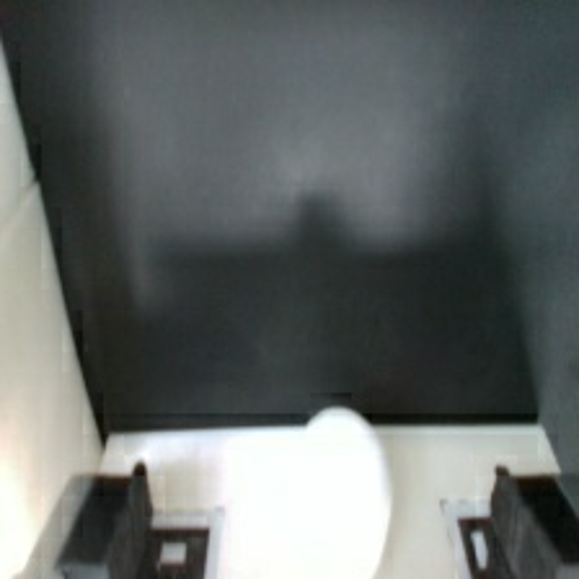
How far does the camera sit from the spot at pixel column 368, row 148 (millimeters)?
Around 81 mm
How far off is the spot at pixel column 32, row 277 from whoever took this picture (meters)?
Around 0.081 m
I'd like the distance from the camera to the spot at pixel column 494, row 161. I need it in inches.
Around 3.2 in
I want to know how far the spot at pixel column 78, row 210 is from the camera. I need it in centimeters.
Around 8.4 cm
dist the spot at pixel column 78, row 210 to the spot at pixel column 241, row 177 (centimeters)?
Around 3.4 cm
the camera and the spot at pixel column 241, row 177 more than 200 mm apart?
Nope
